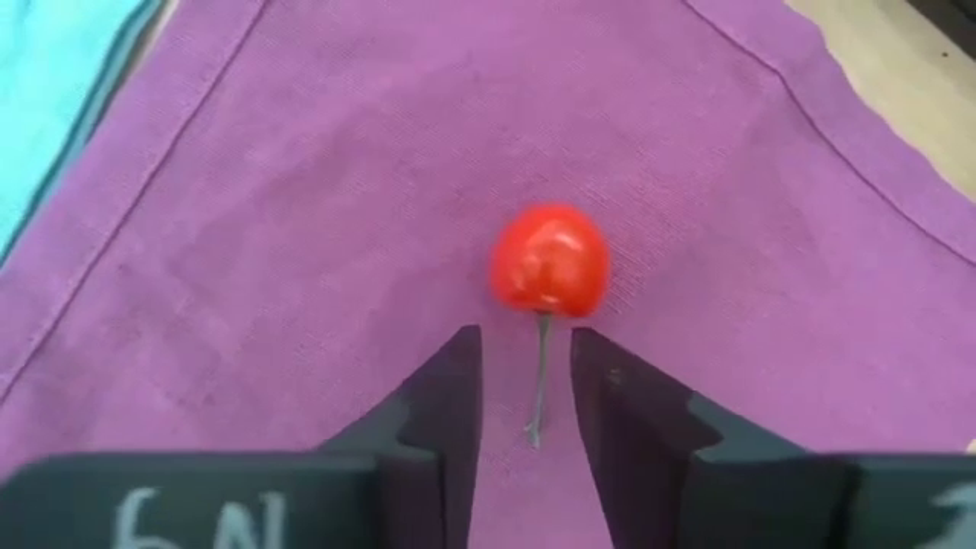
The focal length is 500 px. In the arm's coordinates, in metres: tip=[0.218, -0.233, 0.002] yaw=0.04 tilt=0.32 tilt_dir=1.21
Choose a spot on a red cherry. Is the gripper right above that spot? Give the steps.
Red cherry: at (551, 261)
Spot straight below the gripper: (527, 345)
Offset right in the image ~ 0.001 m
Offset up in the image ~ 0.021 m
Image right, in the arm's axes = (cos(yaw), sin(yaw)) = (cos(0.04), sin(0.04)) = (0.999, 0.040)
Image up, in the arm's axes = (-sin(yaw), cos(yaw)) = (-0.040, 0.999)
Move = offset right * image right + offset up * image up = 0.001 * (0.999, 0.040) + 0.021 * (-0.040, 0.999) = (0.000, 0.021) m
New position = tip + move = (0.218, -0.233) + (0.000, 0.021) = (0.218, -0.212) m
Length of the move = sqrt(0.000**2 + 0.021**2) = 0.021 m
Lined up (within 0.02 m)? 0.021 >= 0.02, so no
